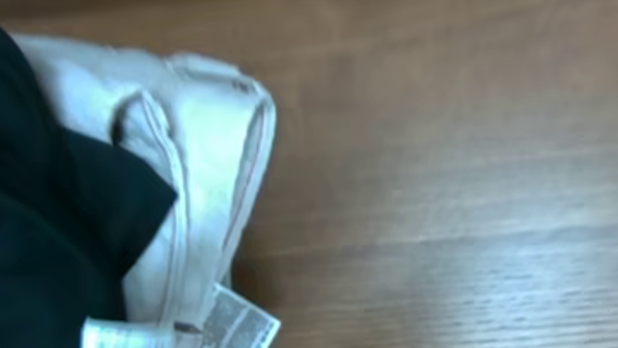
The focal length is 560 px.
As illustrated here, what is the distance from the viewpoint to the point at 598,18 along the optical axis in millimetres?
326

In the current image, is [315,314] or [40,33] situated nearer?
[315,314]

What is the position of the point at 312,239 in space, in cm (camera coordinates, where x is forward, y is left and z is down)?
(32.8, -0.3, 3.9)

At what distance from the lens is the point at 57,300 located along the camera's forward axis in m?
0.209

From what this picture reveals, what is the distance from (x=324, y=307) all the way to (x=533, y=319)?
0.120 m

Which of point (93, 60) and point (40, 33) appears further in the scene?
point (40, 33)

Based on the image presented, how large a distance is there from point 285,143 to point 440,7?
4.95 inches

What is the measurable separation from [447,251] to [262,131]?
125 millimetres

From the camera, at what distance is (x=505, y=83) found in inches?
12.90

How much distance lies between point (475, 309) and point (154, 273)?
174mm

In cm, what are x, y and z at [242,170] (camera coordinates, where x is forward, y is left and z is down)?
(26.8, 3.1, -0.1)

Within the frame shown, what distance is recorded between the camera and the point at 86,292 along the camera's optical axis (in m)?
0.211

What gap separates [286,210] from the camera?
0.334 metres

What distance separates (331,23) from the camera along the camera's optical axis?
0.352m

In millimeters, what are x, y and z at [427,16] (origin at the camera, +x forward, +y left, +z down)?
(344, -73, -96)

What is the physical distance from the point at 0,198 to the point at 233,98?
104mm

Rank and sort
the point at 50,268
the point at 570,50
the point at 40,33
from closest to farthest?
the point at 50,268 < the point at 570,50 < the point at 40,33

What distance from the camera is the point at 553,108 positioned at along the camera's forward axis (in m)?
0.320

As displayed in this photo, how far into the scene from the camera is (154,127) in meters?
0.242

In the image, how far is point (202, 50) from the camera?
0.362 metres

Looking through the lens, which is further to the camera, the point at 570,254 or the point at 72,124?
the point at 570,254

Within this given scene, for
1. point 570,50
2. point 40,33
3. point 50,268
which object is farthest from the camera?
point 40,33

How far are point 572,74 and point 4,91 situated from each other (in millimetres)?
287
